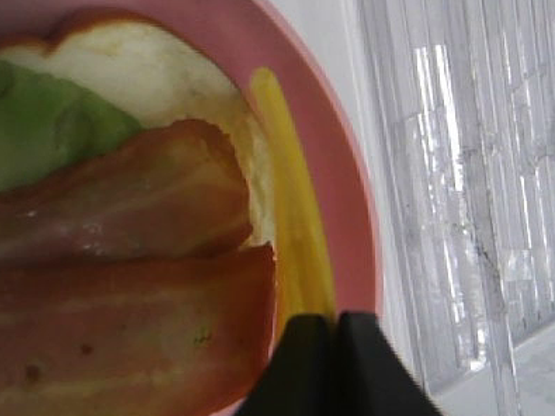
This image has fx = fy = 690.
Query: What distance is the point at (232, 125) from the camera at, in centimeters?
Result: 18.9 cm
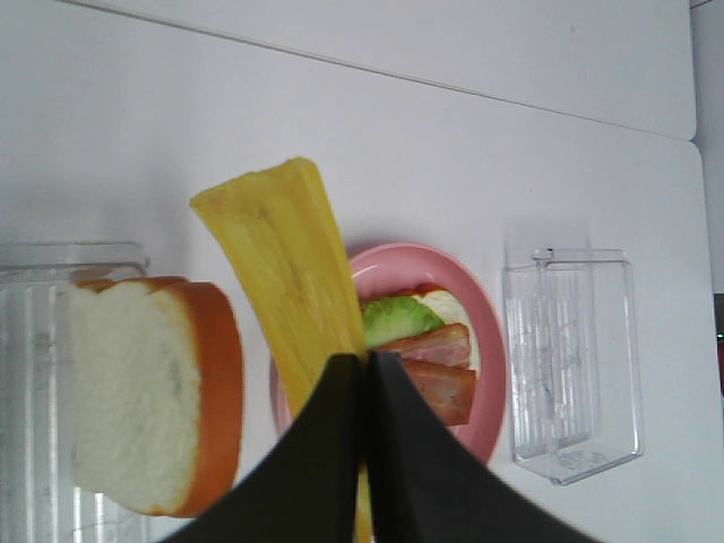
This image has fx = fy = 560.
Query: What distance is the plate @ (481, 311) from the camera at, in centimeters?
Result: 46.4 cm
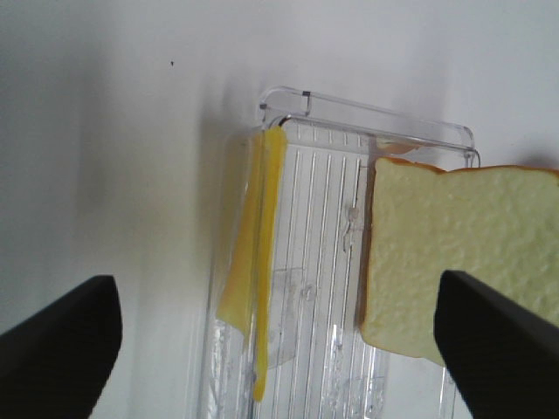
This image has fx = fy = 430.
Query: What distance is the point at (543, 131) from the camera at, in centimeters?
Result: 37.3 cm
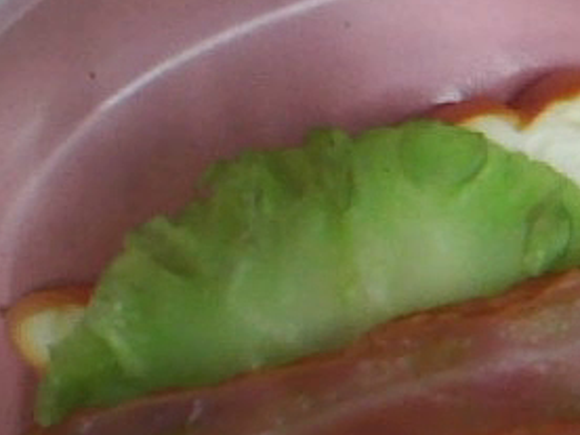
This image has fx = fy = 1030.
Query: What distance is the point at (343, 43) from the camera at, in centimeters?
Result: 18.6 cm
